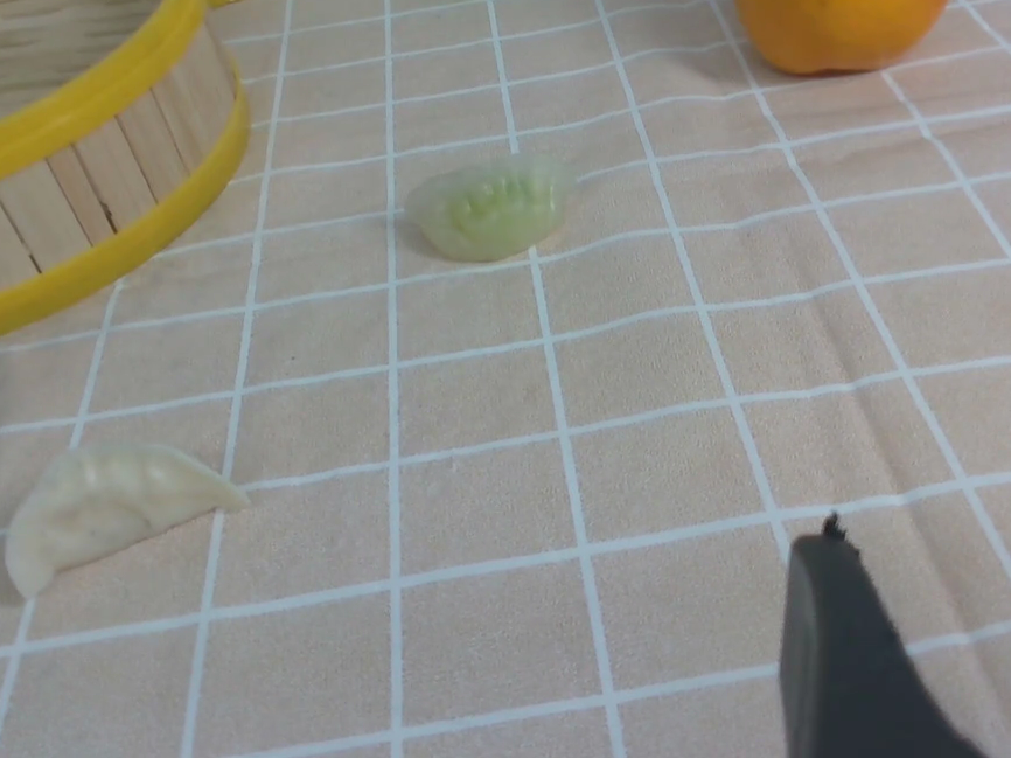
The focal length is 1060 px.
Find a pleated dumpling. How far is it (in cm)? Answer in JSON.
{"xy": [121, 491], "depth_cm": 27.9}
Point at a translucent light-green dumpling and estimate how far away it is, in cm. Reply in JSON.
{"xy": [485, 210], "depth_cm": 35.3}
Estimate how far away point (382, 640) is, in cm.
25.7
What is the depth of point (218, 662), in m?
0.26
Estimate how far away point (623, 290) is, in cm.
33.6
